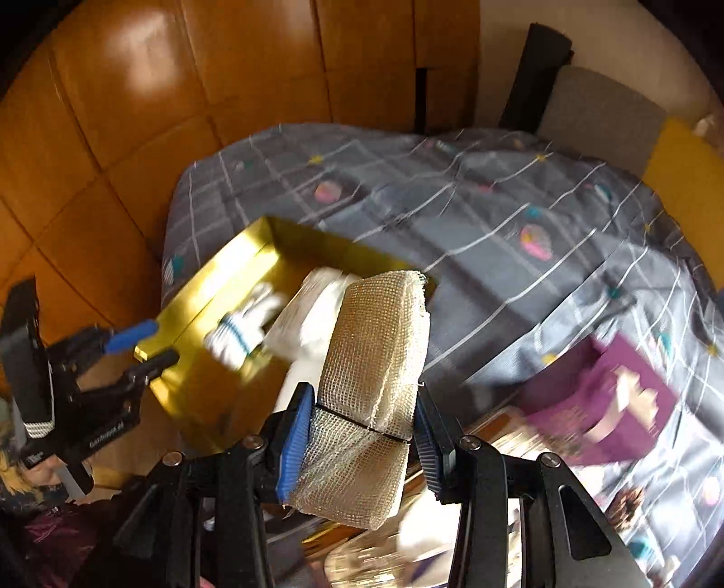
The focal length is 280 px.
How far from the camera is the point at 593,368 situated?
134 millimetres

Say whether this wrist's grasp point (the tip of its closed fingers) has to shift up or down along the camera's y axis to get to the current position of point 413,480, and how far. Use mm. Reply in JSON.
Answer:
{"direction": "down", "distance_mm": 66}

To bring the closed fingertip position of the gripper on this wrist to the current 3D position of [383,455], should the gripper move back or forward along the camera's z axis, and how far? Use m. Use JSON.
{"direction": "back", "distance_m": 0.041}

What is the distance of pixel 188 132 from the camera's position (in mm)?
575

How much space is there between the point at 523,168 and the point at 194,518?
2.175ft

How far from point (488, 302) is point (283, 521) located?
330 mm

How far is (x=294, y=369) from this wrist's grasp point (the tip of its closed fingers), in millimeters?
161

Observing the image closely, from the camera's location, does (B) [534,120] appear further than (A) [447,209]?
Yes

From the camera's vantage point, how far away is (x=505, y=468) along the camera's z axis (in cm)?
6.4

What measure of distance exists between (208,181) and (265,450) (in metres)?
0.73

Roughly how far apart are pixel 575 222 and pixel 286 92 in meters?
0.87

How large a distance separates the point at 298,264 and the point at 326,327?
137mm

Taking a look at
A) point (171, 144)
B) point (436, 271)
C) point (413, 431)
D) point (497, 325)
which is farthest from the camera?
point (171, 144)

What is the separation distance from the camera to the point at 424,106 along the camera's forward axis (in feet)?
2.92

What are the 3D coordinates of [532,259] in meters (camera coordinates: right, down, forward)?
(0.260, -0.085, 0.355)

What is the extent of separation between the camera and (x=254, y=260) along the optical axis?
39.8 cm

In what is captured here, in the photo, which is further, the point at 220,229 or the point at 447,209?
the point at 220,229

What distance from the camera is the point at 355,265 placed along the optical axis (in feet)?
1.15

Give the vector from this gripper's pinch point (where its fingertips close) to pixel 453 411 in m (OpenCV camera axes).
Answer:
(0.091, 0.058, 0.124)

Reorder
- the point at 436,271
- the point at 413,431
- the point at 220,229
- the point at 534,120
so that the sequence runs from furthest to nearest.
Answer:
the point at 534,120, the point at 220,229, the point at 436,271, the point at 413,431

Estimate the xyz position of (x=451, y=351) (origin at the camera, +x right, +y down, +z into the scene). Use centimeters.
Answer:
(10.0, 3.8, 28.9)

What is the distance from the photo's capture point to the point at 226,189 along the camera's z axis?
53.9 cm

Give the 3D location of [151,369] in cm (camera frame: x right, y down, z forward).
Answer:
(-16.3, 4.2, 17.0)

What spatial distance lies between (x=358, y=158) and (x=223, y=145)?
490mm

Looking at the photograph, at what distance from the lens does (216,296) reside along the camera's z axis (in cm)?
36.6

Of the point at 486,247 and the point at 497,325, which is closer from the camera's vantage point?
the point at 497,325

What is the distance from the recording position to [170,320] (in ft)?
1.02
